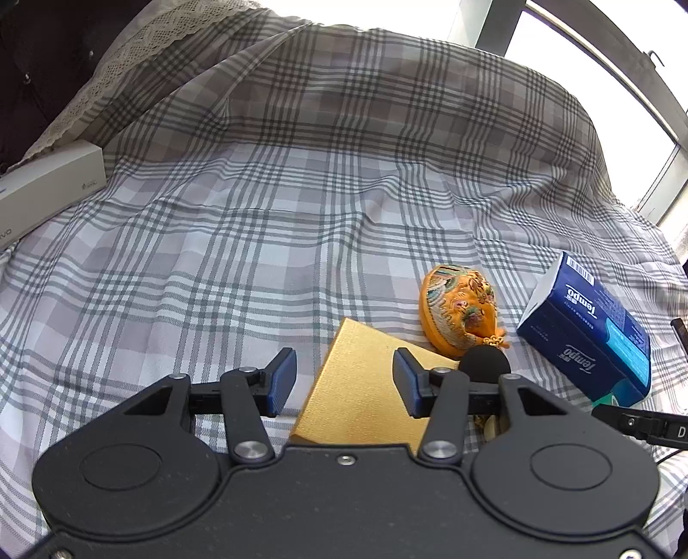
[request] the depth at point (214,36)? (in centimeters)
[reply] 29.9
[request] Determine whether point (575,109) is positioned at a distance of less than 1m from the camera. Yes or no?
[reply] yes
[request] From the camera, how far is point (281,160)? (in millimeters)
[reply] 384
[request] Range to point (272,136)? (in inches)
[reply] 16.1
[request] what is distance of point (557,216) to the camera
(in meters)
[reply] 0.481
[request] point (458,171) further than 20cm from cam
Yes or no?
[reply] yes
